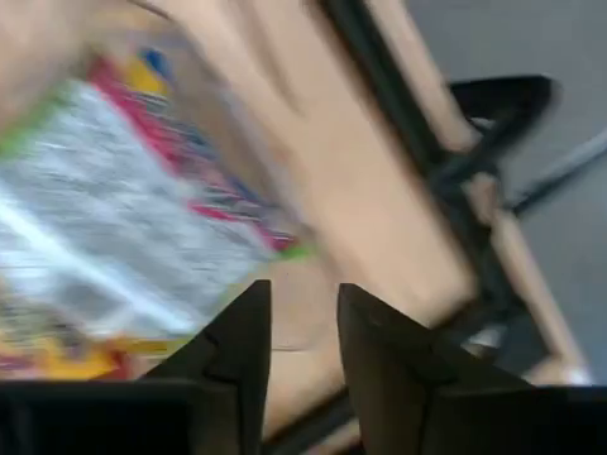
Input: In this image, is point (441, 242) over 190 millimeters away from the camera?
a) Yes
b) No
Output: a) Yes
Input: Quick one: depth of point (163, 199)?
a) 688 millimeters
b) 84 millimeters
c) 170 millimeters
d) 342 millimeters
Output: c) 170 millimeters
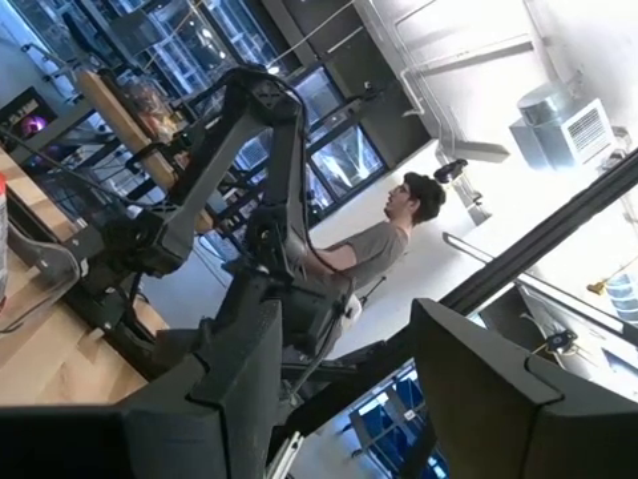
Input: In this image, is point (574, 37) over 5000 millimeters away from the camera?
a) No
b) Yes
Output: a) No
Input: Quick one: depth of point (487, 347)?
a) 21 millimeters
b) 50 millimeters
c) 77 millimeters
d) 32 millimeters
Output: c) 77 millimeters
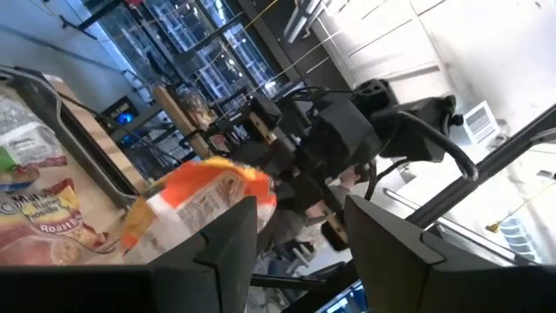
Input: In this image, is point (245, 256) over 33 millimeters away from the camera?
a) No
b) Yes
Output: b) Yes
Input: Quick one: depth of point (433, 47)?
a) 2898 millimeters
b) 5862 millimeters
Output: a) 2898 millimeters
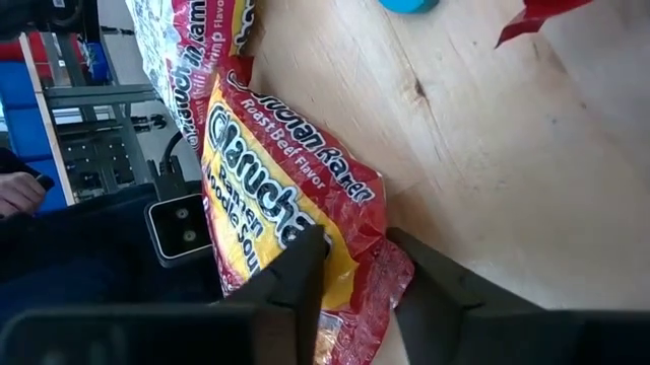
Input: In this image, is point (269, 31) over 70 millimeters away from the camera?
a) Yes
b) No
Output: a) Yes
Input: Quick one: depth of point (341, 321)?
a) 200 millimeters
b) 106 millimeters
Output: b) 106 millimeters
